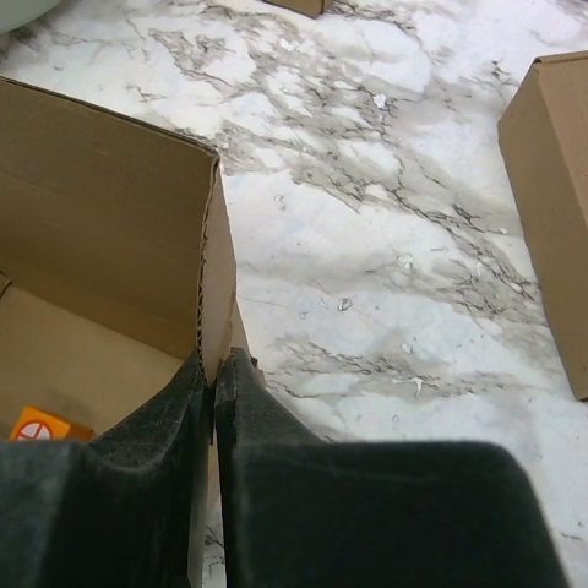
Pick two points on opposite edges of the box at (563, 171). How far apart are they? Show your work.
Physical size ≈ 16.5 cm
Endpoints: (563, 55), (563, 360)
Apparent size = 360 − 55 = 305 px
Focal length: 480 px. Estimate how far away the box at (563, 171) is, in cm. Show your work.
Distance = focal length × physical size / apparent size = 480 × 16.5 / 305 = 26.0 cm
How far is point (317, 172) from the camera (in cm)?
31.3
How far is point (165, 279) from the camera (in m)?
0.17
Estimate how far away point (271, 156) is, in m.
0.32
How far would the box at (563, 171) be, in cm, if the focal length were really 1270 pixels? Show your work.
Distance = focal length × physical size / apparent size = 1270 × 16.5 / 305 = 68.7 cm
